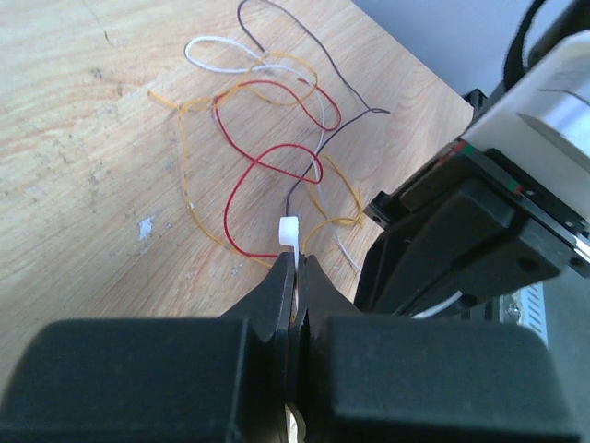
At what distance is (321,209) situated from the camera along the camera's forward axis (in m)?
0.312

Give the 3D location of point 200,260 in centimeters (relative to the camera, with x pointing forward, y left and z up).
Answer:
(23.6, 6.2, -2.5)

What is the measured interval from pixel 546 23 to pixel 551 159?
1.936ft

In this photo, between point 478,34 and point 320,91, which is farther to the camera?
point 478,34

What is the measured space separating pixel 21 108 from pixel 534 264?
0.960 feet

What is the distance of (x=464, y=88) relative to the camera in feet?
2.182

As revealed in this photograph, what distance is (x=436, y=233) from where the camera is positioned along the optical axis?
15.4 cm

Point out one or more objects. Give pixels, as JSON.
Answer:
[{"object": "wires", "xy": [290, 145]}]

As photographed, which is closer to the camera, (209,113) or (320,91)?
(209,113)

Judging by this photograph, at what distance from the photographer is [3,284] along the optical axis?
0.178m

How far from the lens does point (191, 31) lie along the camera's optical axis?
0.342m

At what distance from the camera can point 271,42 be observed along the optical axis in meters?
0.401

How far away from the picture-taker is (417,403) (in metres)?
0.029

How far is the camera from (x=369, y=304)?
0.195 metres

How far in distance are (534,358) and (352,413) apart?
0.67 inches

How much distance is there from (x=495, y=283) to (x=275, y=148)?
21.8 centimetres

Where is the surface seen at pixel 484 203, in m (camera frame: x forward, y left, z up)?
(0.137, -0.073, 0.007)

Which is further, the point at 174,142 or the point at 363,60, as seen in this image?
the point at 363,60
